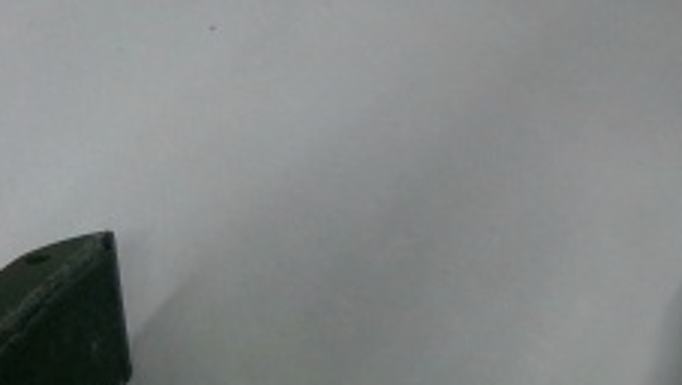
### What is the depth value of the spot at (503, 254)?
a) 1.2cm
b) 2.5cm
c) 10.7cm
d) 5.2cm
c) 10.7cm

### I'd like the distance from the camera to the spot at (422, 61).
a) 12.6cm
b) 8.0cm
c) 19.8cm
a) 12.6cm

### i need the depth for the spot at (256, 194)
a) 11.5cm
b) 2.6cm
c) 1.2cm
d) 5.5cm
a) 11.5cm

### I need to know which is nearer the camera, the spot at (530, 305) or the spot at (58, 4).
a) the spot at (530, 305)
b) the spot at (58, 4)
a) the spot at (530, 305)

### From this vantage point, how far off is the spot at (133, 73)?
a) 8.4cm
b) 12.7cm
b) 12.7cm

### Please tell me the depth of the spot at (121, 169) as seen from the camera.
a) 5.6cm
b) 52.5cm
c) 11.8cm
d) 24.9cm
c) 11.8cm

